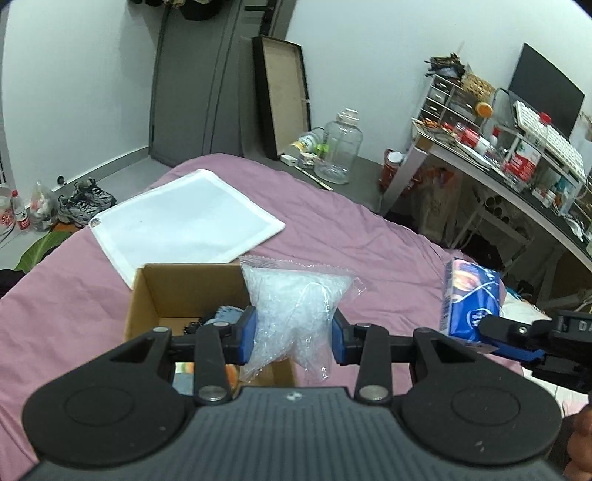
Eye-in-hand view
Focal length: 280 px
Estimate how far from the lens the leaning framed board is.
33.5 inches
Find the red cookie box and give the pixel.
No red cookie box in view, so I can't say.
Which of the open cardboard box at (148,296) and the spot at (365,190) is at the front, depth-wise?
the open cardboard box at (148,296)
